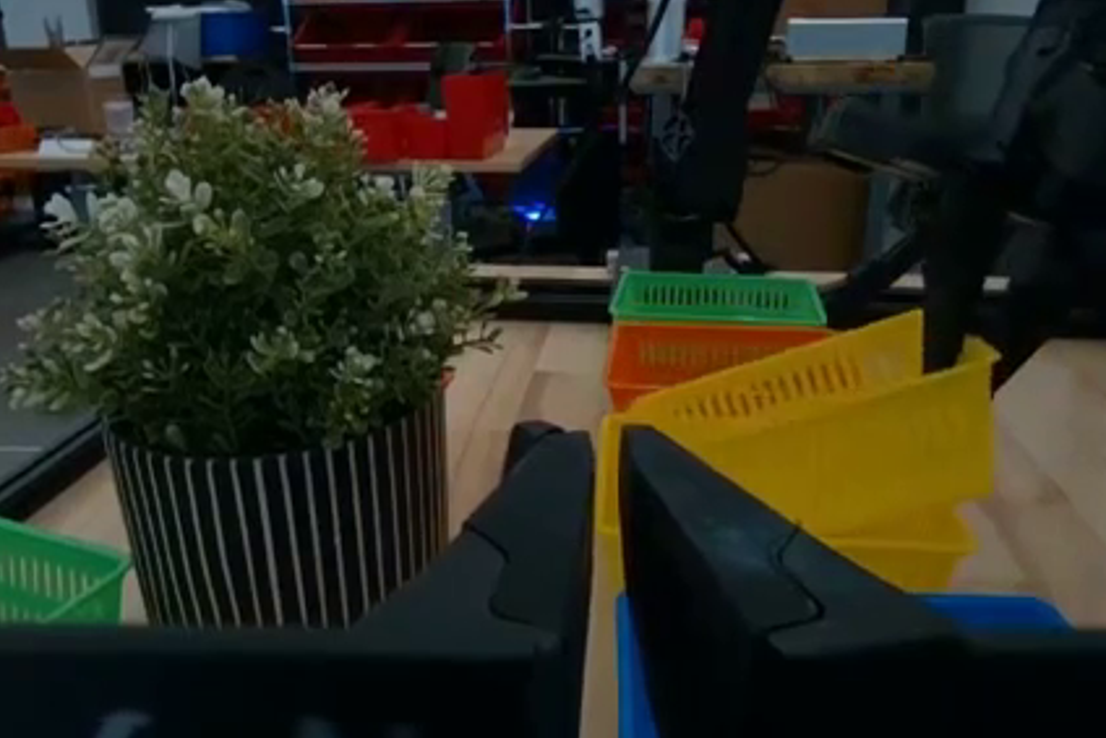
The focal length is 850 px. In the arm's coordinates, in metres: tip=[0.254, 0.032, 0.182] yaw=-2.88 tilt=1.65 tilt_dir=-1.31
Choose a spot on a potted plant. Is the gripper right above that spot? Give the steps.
Potted plant: pixel (269, 311)
Spot straight below the gripper: below the picture
Error right in the picture ≈ -0.098 m
Error up in the picture ≈ 0.166 m
Picture right, in the arm's axes = (cos(yaw), sin(yaw)) = (cos(-2.88), sin(-2.88)) = (-0.966, -0.259)
Picture up, in the arm's axes = (-sin(yaw), cos(yaw)) = (0.259, -0.966)
Move = error right · picture right + error up · picture up = -0.098 · (-0.966, -0.259) + 0.166 · (0.259, -0.966) = (0.138, -0.135) m
Target = tip + move = (0.254, 0.032) + (0.138, -0.135) = (0.392, -0.103) m
Distance to move = √(0.138² + (-0.135)²) = 0.193 m
Lined up (within 0.02 m)? 0.193 ≥ 0.02, so no
